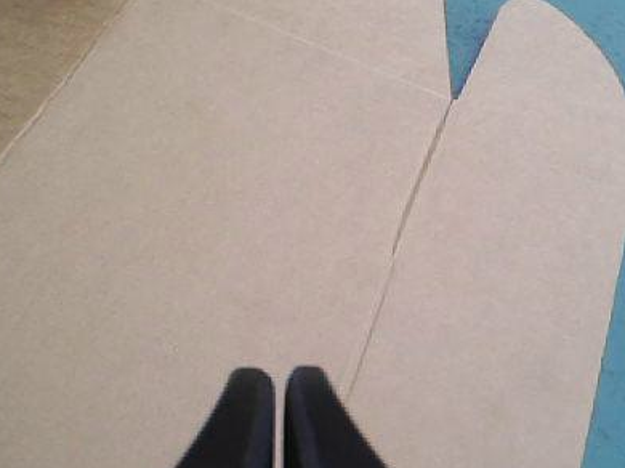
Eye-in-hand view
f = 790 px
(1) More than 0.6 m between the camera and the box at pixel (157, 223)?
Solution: No
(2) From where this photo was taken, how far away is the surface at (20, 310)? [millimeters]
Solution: Looks like 324 mm.
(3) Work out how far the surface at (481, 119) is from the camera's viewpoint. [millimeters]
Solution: 426 mm, roughly.
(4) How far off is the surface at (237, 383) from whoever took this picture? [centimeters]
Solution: 11 cm or so.
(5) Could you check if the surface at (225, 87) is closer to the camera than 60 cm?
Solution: Yes
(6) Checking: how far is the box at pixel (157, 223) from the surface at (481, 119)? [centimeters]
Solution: They're about 18 cm apart.
